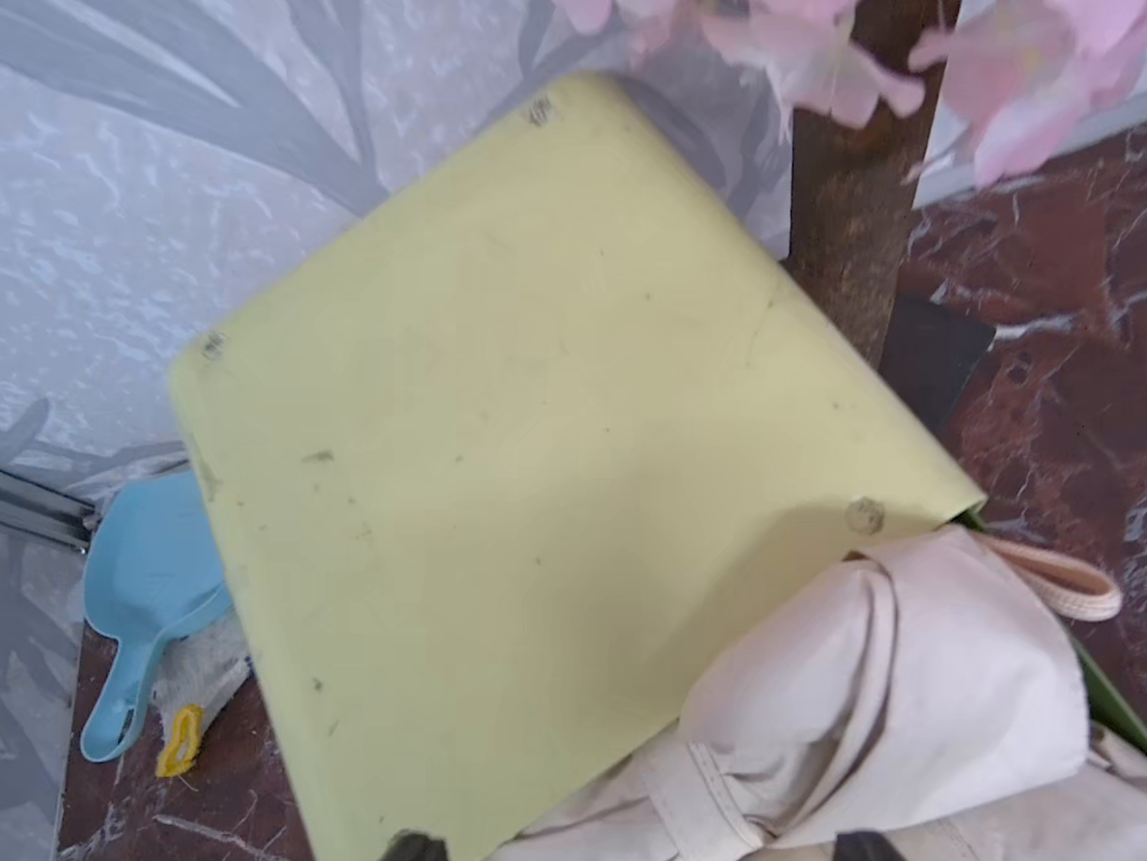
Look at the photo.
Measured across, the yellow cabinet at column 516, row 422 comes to 18.3 cm.
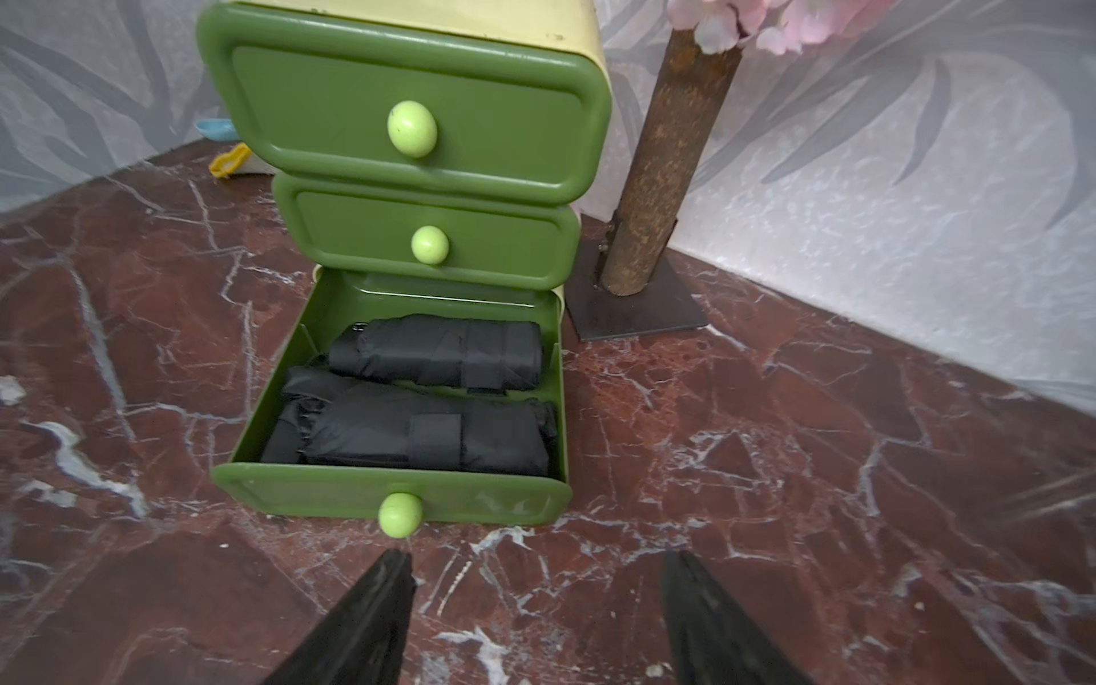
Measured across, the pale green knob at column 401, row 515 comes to 2.5 cm.
